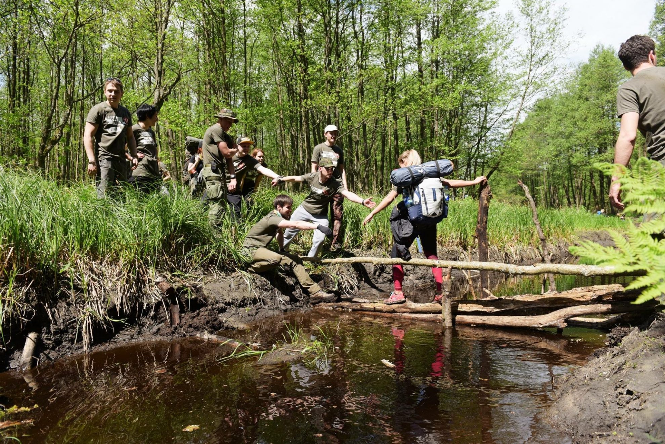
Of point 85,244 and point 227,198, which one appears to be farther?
point 227,198

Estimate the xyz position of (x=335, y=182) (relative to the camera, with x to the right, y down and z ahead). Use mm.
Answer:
(55, -680, 6484)

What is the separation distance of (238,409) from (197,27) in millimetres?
17769

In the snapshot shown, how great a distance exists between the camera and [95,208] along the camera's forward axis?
4418mm

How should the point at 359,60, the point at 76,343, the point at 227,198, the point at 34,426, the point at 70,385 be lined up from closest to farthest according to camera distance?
the point at 34,426, the point at 70,385, the point at 76,343, the point at 227,198, the point at 359,60

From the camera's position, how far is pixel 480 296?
6602mm

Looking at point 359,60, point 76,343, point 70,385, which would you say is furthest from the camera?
point 359,60

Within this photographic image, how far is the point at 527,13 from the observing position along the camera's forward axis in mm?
22688

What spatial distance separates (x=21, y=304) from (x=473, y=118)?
83.2 feet

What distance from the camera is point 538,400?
2.73 m

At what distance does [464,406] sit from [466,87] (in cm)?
1827

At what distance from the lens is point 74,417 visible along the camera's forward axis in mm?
2516

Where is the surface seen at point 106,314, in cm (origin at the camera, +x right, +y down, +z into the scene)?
(-239, 98, 403)

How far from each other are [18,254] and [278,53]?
17785mm

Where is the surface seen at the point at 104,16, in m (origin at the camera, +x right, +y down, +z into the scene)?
(-7.05, -6.36, 11.75)

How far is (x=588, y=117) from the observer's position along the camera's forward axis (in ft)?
98.1

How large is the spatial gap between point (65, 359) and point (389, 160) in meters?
26.6

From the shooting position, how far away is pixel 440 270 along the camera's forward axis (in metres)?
5.54

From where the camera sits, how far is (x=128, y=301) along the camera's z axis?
13.8ft

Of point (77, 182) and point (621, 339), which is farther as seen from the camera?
point (77, 182)

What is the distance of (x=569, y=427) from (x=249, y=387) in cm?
220

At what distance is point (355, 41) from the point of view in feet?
65.5

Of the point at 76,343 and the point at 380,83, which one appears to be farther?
the point at 380,83
